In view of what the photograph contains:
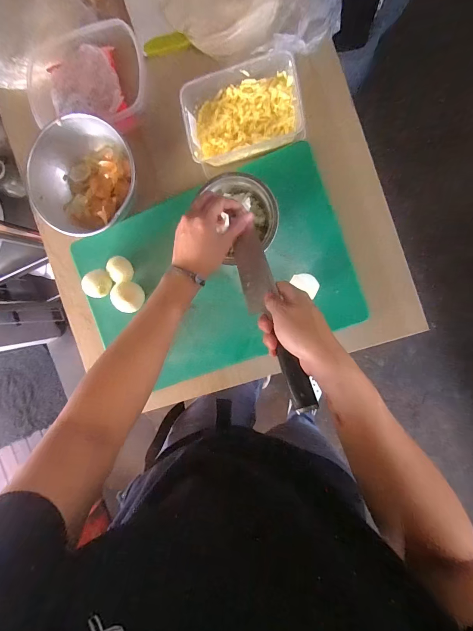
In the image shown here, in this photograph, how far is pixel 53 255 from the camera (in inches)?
23.66

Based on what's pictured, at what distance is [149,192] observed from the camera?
596mm

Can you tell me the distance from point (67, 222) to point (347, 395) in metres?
0.54

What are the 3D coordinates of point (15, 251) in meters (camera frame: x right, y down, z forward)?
(-0.611, -0.178, 0.874)

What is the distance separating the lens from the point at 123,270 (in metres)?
0.53

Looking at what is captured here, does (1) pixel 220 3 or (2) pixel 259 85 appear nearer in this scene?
(2) pixel 259 85

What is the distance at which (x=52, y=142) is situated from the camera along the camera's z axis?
522 mm

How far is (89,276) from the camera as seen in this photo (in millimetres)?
525

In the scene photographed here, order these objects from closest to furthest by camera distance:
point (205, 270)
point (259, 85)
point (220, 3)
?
1. point (205, 270)
2. point (259, 85)
3. point (220, 3)

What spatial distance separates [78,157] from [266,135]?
0.33 m

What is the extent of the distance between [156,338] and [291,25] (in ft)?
1.70

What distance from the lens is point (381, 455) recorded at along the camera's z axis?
0.30 metres

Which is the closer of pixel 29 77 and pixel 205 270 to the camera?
pixel 205 270

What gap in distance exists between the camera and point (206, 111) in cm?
50.8

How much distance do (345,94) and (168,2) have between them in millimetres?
342

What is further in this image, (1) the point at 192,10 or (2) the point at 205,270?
(1) the point at 192,10

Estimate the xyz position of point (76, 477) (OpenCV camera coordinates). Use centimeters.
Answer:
(-15.2, 15.4, 30.1)

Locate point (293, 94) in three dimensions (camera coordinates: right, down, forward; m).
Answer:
(0.085, -0.332, 0.477)

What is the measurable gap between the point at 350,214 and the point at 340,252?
0.08 m

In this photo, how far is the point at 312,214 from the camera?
0.49 m

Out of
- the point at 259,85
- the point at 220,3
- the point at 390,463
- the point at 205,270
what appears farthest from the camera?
the point at 220,3

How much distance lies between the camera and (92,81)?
54.2cm

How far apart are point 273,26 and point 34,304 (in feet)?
3.97
